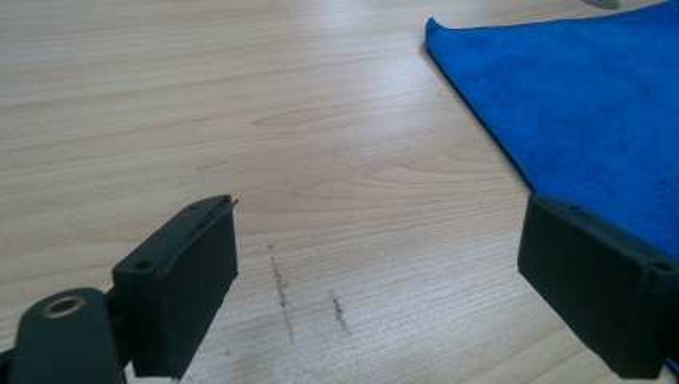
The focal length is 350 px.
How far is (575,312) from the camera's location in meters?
0.078

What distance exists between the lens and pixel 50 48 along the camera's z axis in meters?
0.224

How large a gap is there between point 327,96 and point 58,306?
0.187m

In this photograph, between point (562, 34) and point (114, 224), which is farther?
point (562, 34)

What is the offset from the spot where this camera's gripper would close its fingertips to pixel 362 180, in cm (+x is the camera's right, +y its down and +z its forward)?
(0.2, -1.4, 7.2)

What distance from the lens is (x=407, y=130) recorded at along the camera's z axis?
0.212 metres

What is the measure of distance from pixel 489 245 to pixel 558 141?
10.0 cm

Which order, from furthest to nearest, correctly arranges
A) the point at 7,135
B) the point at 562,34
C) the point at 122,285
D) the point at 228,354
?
the point at 562,34, the point at 7,135, the point at 228,354, the point at 122,285

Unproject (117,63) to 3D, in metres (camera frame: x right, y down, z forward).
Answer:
(-0.143, -0.083, 0.222)

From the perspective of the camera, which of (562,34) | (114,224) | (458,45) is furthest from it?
(562,34)

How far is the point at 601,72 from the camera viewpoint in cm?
27.2

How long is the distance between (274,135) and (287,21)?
0.127m

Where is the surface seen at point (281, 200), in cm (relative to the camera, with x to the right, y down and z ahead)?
(-2.9, 0.4, 17.2)

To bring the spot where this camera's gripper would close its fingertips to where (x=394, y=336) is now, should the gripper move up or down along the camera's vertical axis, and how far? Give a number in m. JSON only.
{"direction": "down", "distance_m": 0.051}

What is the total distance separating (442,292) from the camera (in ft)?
0.501

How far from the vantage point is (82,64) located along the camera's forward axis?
0.715ft

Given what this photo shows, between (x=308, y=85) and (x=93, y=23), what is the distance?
0.540ft

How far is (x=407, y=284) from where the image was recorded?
153 mm

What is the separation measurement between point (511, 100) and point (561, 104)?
3.7 cm

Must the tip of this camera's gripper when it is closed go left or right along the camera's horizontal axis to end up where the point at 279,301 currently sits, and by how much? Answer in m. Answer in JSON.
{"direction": "left", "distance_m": 0.035}

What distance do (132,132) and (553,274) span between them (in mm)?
203

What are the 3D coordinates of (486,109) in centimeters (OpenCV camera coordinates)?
(9.7, -5.5, 22.9)

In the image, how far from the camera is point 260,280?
0.147 m

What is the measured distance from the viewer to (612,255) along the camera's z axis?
6.8cm

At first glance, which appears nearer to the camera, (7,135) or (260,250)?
(260,250)

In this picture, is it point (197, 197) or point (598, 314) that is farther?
point (197, 197)

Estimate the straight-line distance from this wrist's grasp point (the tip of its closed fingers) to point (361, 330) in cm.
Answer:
5.5
